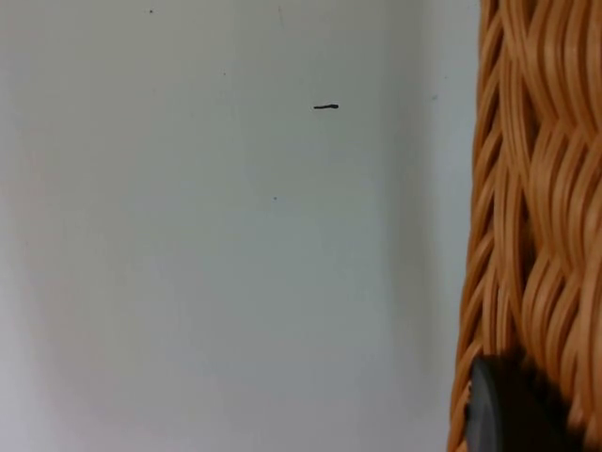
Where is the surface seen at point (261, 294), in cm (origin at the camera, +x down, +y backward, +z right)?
(3.1, -31.6, -2.4)

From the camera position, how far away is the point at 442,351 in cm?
36.2

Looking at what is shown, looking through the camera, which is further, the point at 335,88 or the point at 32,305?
the point at 335,88

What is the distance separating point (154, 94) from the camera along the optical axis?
0.284m

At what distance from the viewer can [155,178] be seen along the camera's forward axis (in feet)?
0.948

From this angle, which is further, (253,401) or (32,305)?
(253,401)

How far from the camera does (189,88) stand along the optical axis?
0.289m

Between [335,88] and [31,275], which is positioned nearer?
[31,275]

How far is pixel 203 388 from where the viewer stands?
311mm

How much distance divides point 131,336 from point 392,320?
150mm

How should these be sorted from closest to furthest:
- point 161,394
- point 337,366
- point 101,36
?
1. point 101,36
2. point 161,394
3. point 337,366

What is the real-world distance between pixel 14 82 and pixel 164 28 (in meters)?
0.073

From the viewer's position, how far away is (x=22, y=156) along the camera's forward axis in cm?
26.7

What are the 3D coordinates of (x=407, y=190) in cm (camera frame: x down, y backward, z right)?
(-2.7, -34.0, 6.1)

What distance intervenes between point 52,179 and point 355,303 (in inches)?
6.84

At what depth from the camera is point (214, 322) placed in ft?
1.012

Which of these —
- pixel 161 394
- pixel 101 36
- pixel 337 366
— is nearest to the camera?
pixel 101 36

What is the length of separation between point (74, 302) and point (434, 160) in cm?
21.2

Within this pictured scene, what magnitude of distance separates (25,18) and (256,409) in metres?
0.226

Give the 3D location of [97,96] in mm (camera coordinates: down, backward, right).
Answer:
(-66, -275, -98)

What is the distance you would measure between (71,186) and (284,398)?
16.1 centimetres

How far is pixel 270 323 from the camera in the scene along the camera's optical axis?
320mm

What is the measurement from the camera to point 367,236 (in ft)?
1.096
